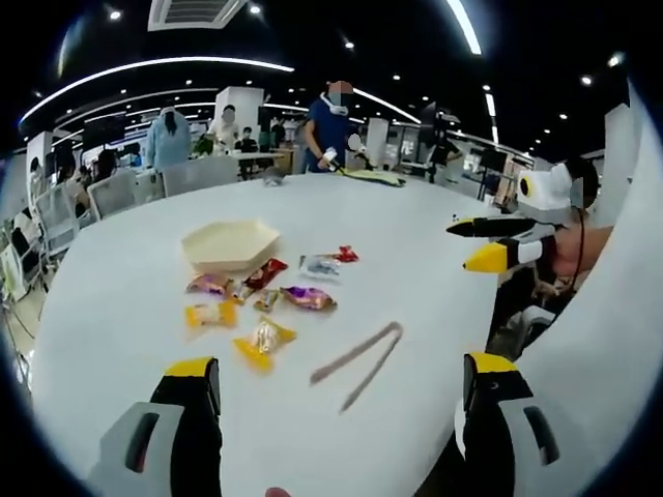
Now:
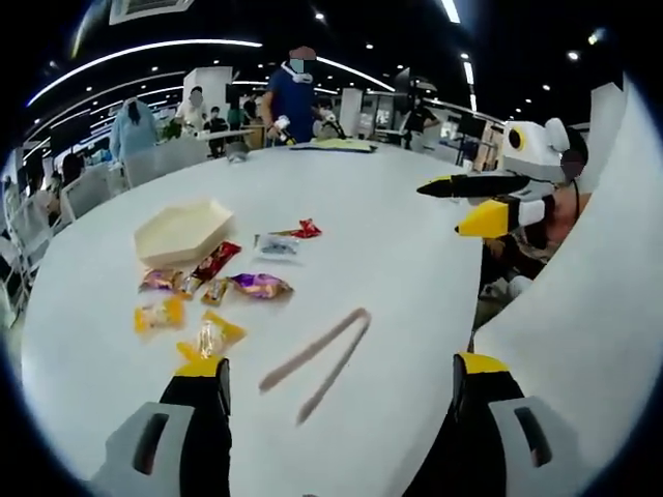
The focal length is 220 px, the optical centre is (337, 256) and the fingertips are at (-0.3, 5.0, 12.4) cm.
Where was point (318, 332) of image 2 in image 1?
[360, 339]
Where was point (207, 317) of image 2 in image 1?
[263, 319]
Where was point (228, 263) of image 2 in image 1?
[276, 277]
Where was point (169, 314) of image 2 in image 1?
[222, 314]
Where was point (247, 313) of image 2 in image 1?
[296, 319]
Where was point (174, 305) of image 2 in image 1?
[227, 308]
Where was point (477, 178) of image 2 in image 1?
[494, 221]
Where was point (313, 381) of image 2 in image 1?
[355, 378]
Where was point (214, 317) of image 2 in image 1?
[268, 320]
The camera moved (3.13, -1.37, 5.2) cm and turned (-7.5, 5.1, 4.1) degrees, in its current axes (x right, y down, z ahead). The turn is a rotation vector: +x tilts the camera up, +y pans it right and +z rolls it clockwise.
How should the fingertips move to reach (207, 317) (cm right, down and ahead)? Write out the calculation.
Same point in image 1: (263, 319)
Lens distortion: too large to triangulate
Estimated depth: about 20.5 cm
Right of the camera: about -14.2 cm
Down from the camera: about 6.7 cm
From the fingertips = (right, down, depth) - fingertips = (-14.2, 6.7, 20.5) - (-0.3, 5.0, 12.4) = (-13.9, 1.7, 8.1) cm
Is that point where the fingertips would close? no
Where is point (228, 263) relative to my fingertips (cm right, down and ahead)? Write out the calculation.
Same point in image 1: (276, 277)
Lens distortion: too large to triangulate
Estimated depth: about 30.4 cm
Right of the camera: about -16.4 cm
Down from the camera: about 1.1 cm
From the fingertips = (right, down, depth) - fingertips = (-16.4, 1.1, 30.4) - (-0.3, 5.0, 12.4) = (-16.1, -3.9, 18.0) cm
Is that point where the fingertips would close? no
